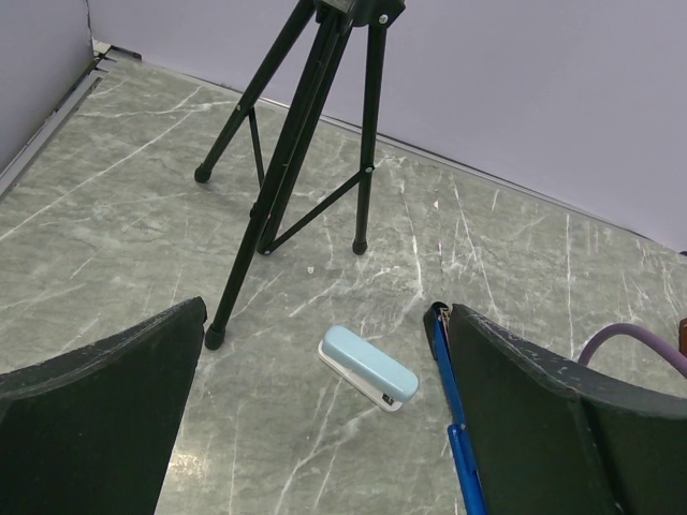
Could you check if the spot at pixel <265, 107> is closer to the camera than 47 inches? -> yes
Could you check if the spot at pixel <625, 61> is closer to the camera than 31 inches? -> yes
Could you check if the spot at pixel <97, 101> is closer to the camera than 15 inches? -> no
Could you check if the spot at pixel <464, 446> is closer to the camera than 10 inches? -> no
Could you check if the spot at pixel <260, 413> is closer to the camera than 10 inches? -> no
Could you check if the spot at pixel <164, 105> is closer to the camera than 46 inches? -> yes
